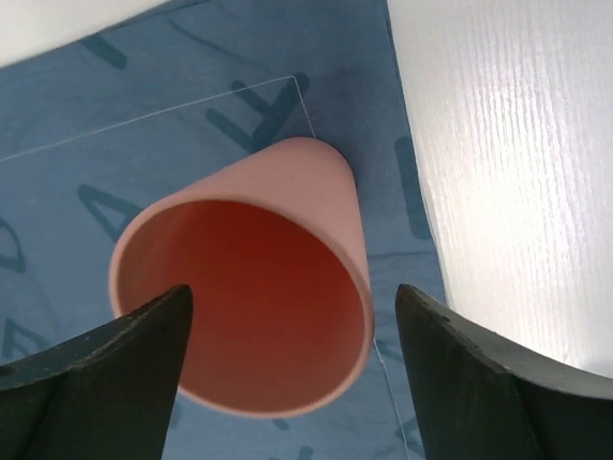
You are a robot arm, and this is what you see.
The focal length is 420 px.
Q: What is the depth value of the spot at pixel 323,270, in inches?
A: 8
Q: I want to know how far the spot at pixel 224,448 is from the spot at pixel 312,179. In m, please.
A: 0.30
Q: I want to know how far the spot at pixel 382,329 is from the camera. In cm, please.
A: 28
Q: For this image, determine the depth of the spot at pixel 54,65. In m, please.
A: 0.24
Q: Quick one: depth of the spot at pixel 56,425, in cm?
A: 6
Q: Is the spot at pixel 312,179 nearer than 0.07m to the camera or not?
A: no
